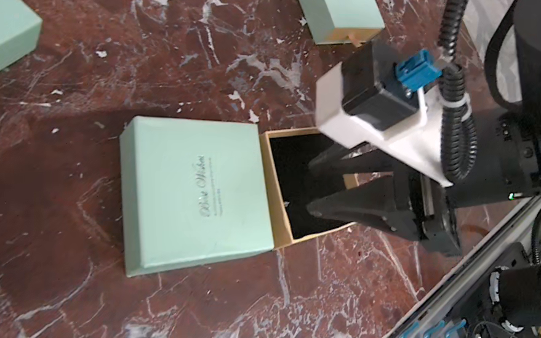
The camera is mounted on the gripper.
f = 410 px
[request] What's the camera's distance to the surface at (x=290, y=0) (centimetres)?
[reply] 45.1cm
[request] How far is it from the surface at (x=290, y=0) over to the surface at (x=233, y=313) (centimetres)?
[reply] 30.7cm
[request] Quick one: depth of the surface at (x=111, y=165) (centimetres)?
[reply] 30.5cm
[request] The surface at (x=448, y=68) — depth (centimetres)?
[reply] 17.9cm
[request] Can you tell me which is farther away, the surface at (x=485, y=18) or the surface at (x=72, y=231)?
[reply] the surface at (x=485, y=18)
